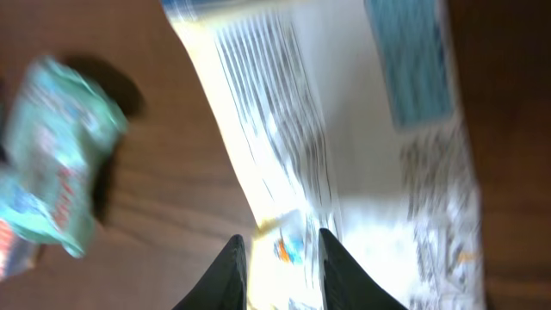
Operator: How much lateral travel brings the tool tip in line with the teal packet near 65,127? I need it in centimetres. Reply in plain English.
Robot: Measured left/right from the fingertips, the teal packet near 65,127 sits 12.9 centimetres left.
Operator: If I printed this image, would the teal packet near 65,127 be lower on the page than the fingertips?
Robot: No.
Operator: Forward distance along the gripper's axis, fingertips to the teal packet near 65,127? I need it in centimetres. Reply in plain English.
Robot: In the gripper's forward direction, the gap from the tips to the teal packet near 65,127 measures 9.0 centimetres.
